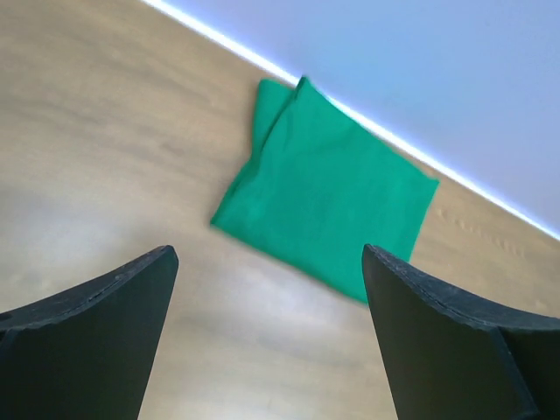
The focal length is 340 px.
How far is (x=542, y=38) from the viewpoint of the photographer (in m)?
0.31

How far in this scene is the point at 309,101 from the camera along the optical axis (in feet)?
1.44

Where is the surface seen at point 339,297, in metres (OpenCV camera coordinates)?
(0.074, 0.106, 0.441)

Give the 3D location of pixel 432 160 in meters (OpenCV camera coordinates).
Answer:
(0.238, -0.086, 0.540)

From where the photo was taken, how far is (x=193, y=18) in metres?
0.41

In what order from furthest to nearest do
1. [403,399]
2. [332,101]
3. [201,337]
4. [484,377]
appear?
[332,101]
[201,337]
[403,399]
[484,377]

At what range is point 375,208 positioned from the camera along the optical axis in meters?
0.47

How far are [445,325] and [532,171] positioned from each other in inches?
21.70

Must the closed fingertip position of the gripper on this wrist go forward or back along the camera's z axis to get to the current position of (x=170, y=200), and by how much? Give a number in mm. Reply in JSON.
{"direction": "forward", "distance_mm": 220}

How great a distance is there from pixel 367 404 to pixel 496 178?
15.83 inches

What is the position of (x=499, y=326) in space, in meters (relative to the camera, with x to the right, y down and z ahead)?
(0.040, 0.020, 0.062)

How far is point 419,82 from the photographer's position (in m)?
0.41

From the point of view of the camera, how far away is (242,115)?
417 millimetres

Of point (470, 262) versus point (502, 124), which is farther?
point (470, 262)

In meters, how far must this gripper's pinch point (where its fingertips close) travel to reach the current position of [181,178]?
0.26

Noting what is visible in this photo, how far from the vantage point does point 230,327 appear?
0.38 m

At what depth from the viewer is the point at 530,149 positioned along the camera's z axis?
460mm

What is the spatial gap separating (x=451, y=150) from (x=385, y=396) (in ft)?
1.20

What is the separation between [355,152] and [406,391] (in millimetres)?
393

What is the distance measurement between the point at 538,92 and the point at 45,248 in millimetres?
532

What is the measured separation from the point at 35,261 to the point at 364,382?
399mm

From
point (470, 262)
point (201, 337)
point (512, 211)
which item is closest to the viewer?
point (201, 337)

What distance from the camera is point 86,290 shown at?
0.311 feet

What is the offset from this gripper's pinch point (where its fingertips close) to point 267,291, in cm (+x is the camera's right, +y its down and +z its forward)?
(-1.2, 7.4, 25.3)

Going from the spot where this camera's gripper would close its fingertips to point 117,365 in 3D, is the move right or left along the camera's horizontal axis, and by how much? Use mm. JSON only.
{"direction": "left", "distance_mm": 42}

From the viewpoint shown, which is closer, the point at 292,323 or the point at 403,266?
the point at 403,266

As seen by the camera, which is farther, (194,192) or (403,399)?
(194,192)
